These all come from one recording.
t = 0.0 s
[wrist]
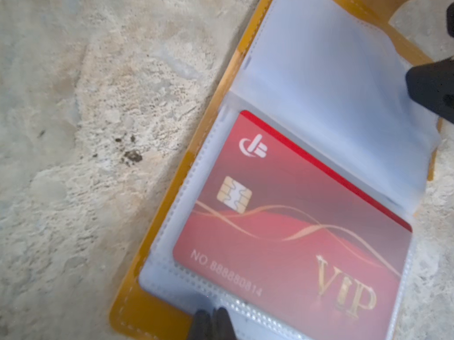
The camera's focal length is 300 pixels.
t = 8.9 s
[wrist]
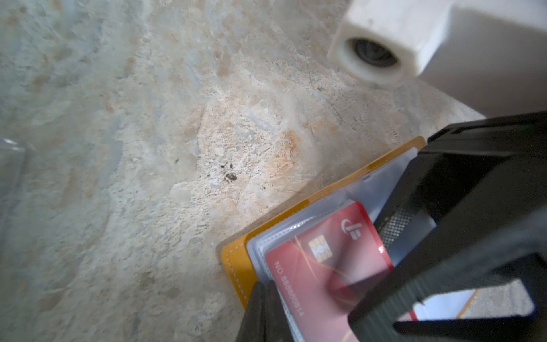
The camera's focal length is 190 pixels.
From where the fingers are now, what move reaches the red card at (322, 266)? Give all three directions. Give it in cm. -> right 2.9 cm, up 1.3 cm, forward 0.2 cm
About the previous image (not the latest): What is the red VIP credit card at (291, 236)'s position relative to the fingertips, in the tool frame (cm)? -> right 3.0 cm, up 1.7 cm, forward 2.0 cm
